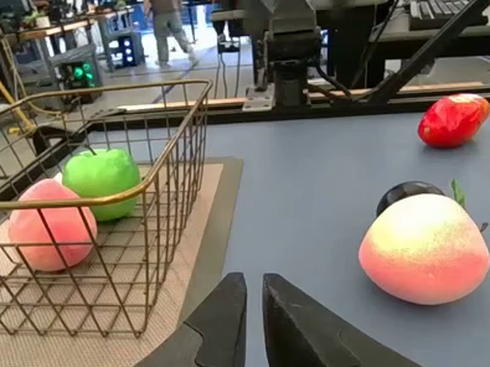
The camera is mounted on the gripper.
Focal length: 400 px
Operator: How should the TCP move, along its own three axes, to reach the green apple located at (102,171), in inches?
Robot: left by 5.0, down by 1.2 and forward by 12.2
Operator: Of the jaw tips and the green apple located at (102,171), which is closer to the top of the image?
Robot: The green apple located at (102,171).
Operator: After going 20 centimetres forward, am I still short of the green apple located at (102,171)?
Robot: Yes.
